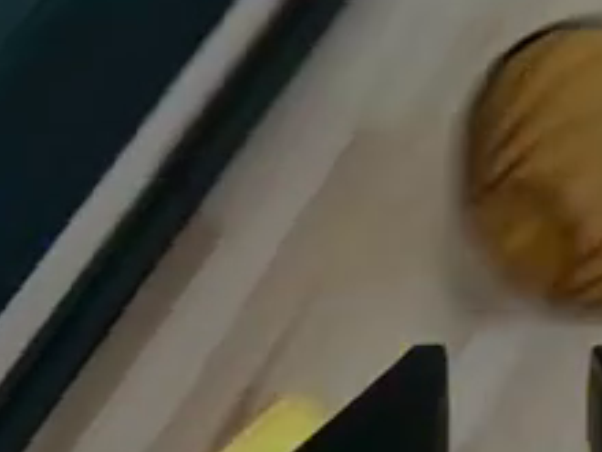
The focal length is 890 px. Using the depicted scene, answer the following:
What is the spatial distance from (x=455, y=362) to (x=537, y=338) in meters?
0.04

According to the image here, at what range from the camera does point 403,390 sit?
9.0 cm

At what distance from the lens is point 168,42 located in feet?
2.63

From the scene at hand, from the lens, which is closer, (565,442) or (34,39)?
(565,442)

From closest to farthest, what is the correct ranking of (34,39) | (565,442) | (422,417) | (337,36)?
(422,417), (565,442), (337,36), (34,39)

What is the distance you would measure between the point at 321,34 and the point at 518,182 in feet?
0.70

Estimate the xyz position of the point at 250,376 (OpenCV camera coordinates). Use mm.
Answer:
(-20, 65, 391)

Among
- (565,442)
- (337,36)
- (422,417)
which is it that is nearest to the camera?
(422,417)

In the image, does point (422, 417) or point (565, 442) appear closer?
point (422, 417)

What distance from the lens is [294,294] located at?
0.40m

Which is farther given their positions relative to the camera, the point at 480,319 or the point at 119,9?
the point at 119,9

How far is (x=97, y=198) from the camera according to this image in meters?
0.40

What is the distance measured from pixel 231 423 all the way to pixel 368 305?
0.253 ft

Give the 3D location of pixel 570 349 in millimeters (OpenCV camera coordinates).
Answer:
(121, 56, 385)

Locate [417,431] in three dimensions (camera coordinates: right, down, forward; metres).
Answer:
(0.011, 0.019, 0.079)

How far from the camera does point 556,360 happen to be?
1.263 ft

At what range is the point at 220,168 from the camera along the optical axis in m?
0.40

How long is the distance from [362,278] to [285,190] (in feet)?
0.17

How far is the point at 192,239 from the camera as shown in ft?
1.32

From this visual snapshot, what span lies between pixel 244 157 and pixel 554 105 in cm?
20.4

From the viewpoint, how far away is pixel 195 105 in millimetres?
399

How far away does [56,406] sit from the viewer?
39.3 cm

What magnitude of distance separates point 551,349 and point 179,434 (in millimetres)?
166
